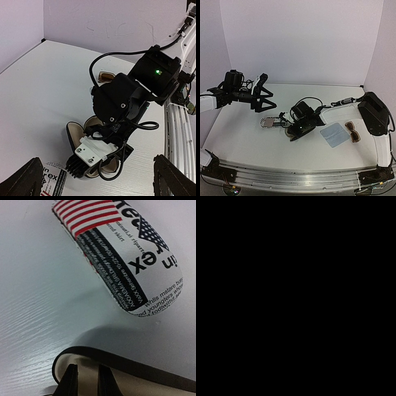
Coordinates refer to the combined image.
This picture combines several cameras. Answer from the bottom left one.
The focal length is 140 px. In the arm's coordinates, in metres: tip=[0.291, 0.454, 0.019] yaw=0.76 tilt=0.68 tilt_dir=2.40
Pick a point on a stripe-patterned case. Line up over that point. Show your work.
Stripe-patterned case: pixel (121, 253)
Where the gripper would land: (84, 368)
Offset right in the image ~ 0.028 m
Offset up in the image ~ 0.081 m
Image right, in the arm's axes = (cos(yaw), sin(yaw)) = (cos(0.76), sin(0.76)) = (0.725, 0.689)
Image up, in the arm's axes = (-sin(yaw), cos(yaw)) = (-0.689, 0.725)
Move = offset right * image right + offset up * image up = 0.028 * (0.725, 0.689) + 0.081 * (-0.689, 0.725) = (-0.036, 0.078) m
New position = tip + move = (0.291, 0.454) + (-0.036, 0.078) = (0.255, 0.532) m
Distance to move = sqrt((-0.036)**2 + 0.078**2) = 0.086 m
Lined up before moving (within 0.02 m)? 0.086 >= 0.02, so no
